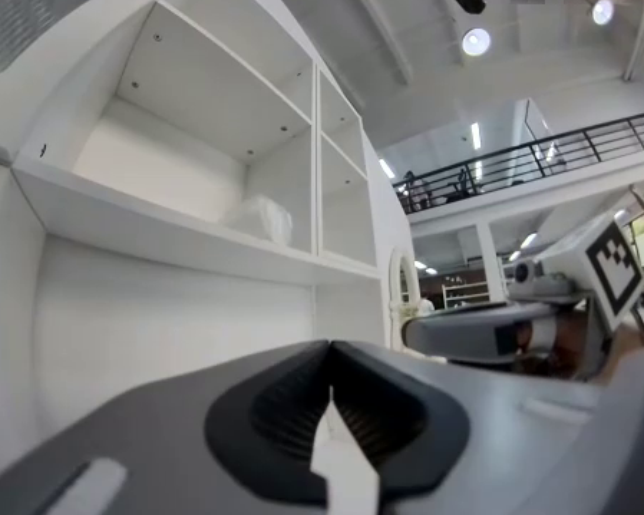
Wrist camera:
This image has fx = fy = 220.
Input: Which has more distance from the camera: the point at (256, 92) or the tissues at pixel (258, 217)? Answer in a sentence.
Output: Seen from the camera, of the tissues at pixel (258, 217) and the point at (256, 92) the further one is the point at (256, 92).
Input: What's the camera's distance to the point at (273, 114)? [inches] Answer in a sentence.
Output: From where the picture was taken, the point at (273, 114) is about 15.8 inches away.
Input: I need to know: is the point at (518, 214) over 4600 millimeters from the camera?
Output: no
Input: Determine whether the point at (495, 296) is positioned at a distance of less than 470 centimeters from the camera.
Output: yes
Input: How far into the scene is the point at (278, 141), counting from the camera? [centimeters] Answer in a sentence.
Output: The estimated depth of the point at (278, 141) from the camera is 48.7 centimeters.
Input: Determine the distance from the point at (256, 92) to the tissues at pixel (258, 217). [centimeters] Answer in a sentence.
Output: Measured in 3D, the distance from the point at (256, 92) to the tissues at pixel (258, 217) is 27.6 centimeters.
